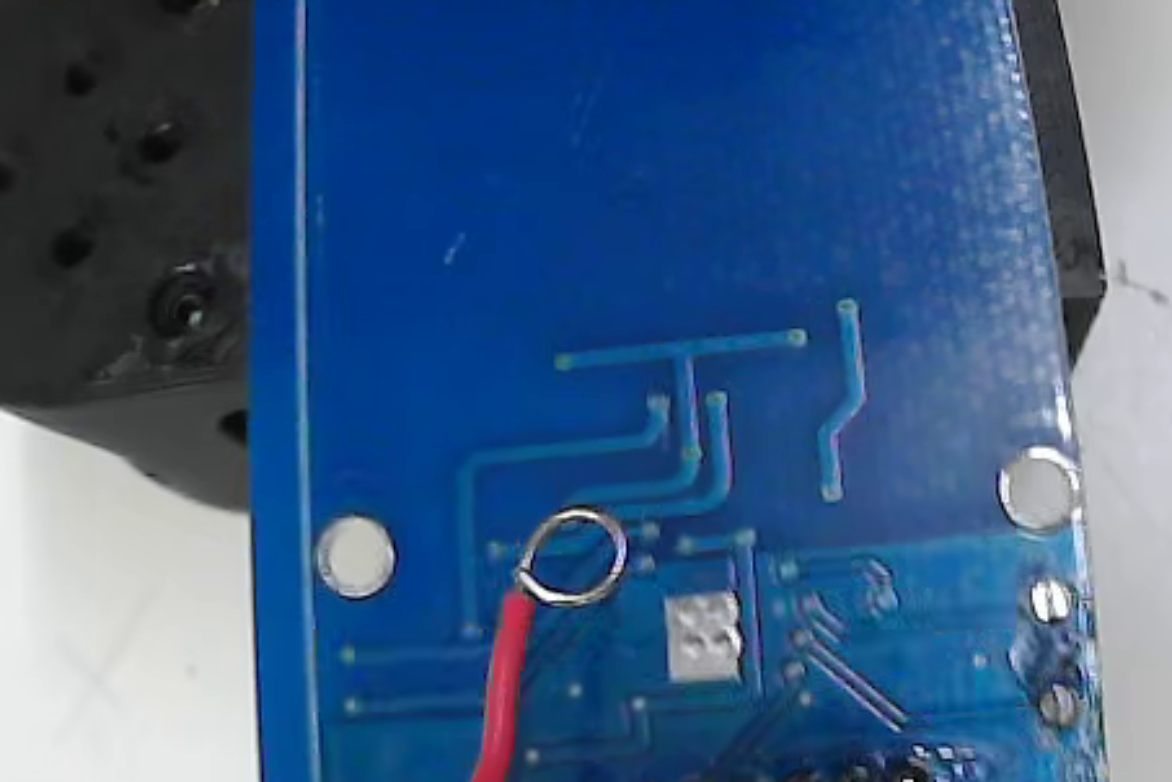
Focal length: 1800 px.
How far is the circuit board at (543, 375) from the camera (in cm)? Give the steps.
Physical size: about 8.6 cm
Edge pixels: (252, 390), (1063, 350)
Size in pixels = sqrt((1063 - 252)^2 + (390 - 350)^2) = 812 px
Distance from the camera = focal length * physical size / size in pixels = 1800 * 8.6 / 812 = 19.1 cm
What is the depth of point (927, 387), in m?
0.178
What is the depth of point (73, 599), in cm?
27.8
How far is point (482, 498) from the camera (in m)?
0.184
